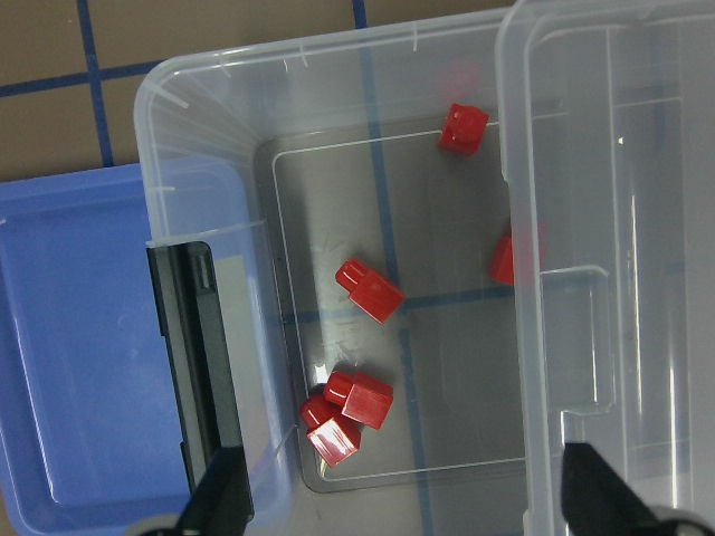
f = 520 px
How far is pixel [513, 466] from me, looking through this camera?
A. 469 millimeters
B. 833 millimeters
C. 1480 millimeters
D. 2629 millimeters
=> A. 469 millimeters
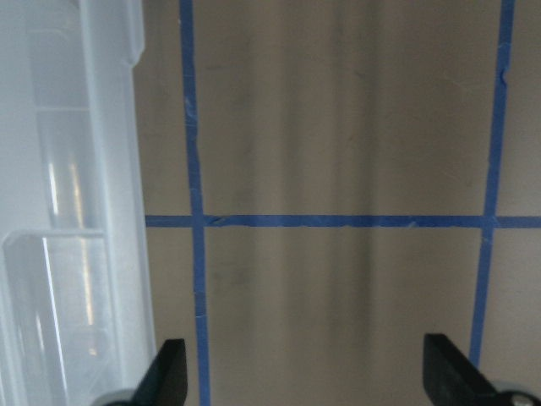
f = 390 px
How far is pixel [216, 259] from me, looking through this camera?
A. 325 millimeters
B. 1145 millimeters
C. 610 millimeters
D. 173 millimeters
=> A. 325 millimeters
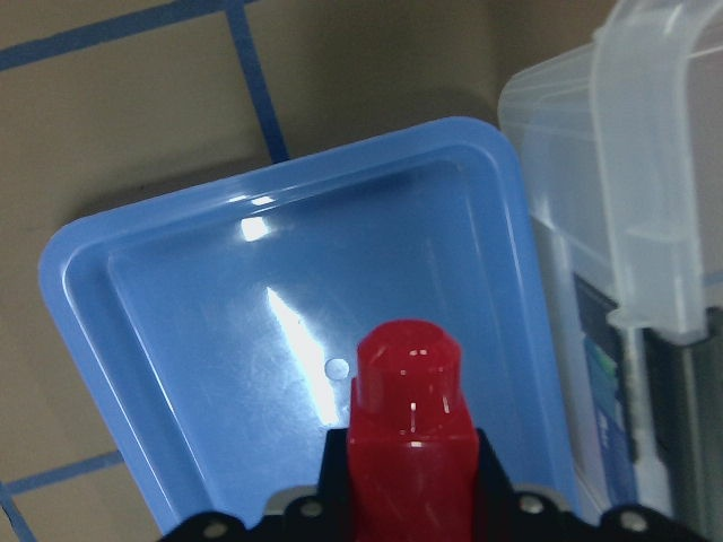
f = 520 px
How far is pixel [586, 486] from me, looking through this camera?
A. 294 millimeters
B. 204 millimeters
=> A. 294 millimeters
